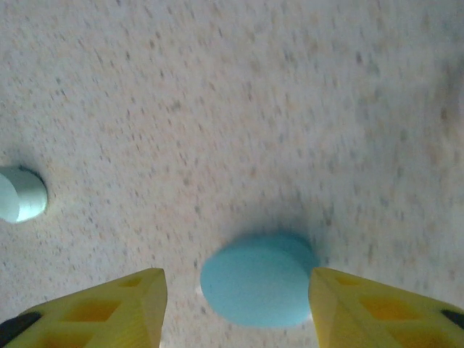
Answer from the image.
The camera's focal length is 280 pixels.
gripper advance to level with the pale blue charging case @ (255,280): 2.6 cm
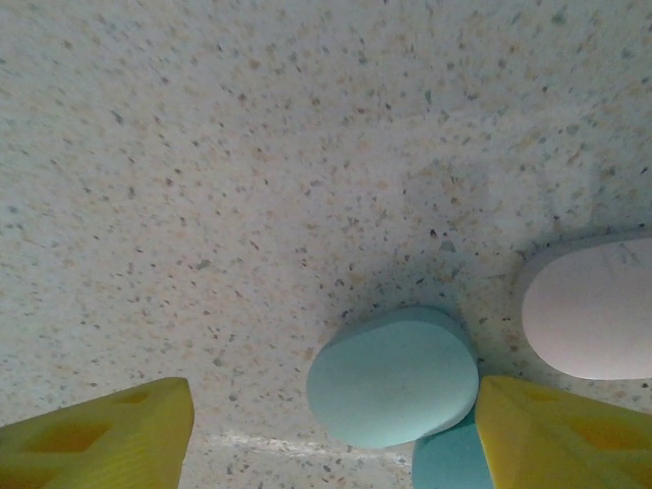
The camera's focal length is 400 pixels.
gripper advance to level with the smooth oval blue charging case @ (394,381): 2.9 cm
